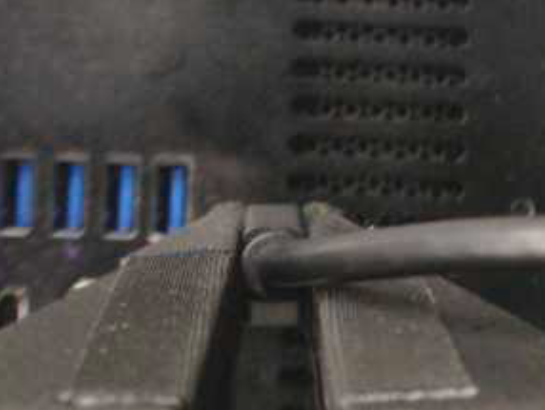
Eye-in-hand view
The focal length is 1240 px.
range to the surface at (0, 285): 0.190 meters
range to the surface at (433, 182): 0.193 meters
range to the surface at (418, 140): 0.193 meters
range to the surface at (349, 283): 0.123 meters
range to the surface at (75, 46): 0.190 meters
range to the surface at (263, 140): 0.191 meters
